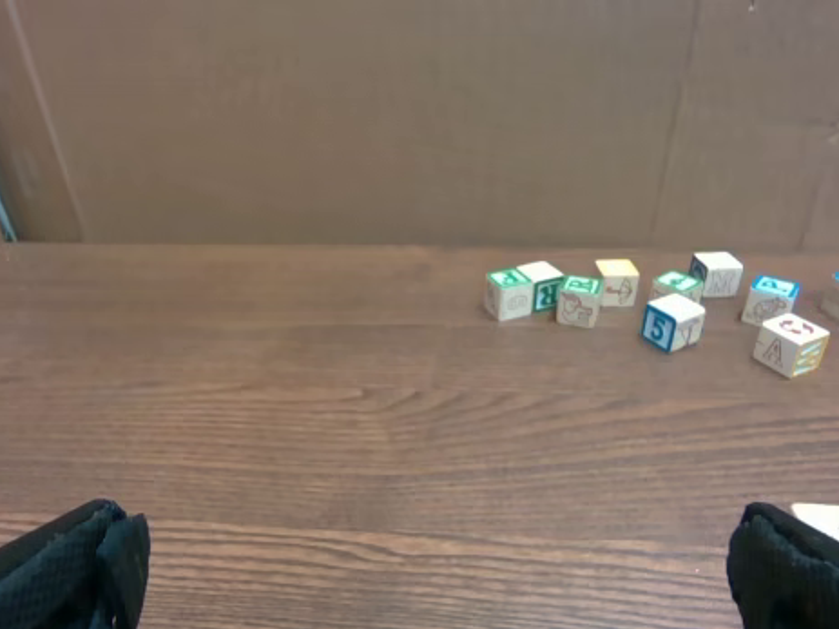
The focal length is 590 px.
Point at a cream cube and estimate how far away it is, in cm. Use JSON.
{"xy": [618, 270], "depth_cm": 48.0}
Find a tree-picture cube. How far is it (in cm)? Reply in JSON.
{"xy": [578, 301], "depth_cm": 45.6}
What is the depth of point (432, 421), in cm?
37.4
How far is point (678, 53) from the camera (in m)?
0.510
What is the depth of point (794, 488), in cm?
31.7
